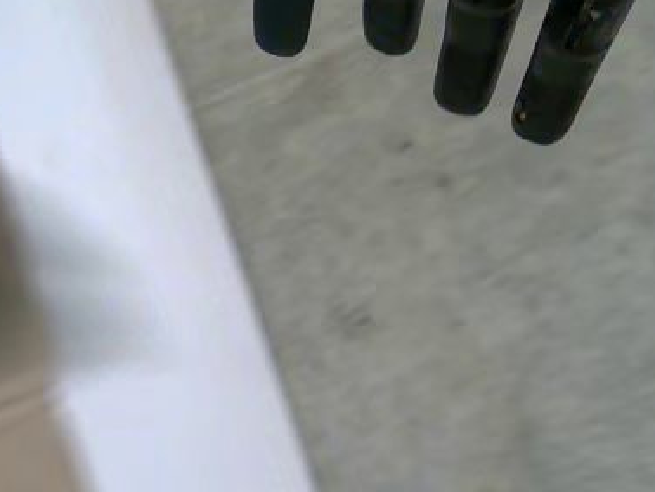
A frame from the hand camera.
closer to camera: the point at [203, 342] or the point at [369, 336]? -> The point at [203, 342].
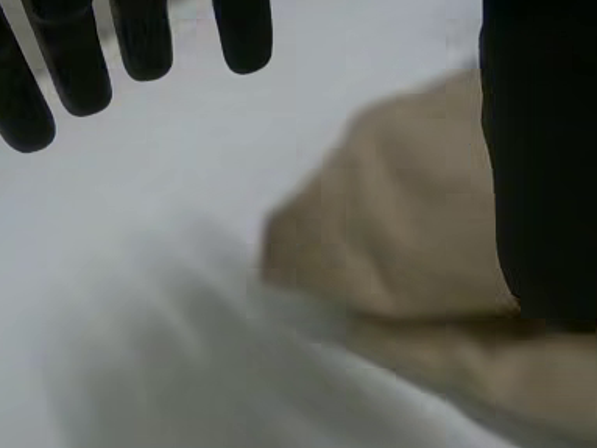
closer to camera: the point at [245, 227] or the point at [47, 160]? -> The point at [245, 227].
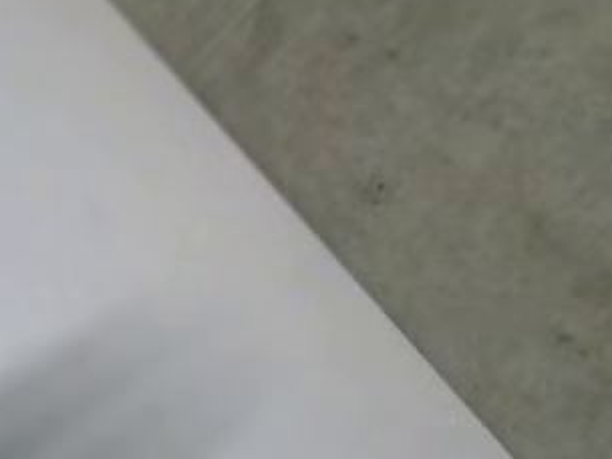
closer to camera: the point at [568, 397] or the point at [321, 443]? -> The point at [321, 443].
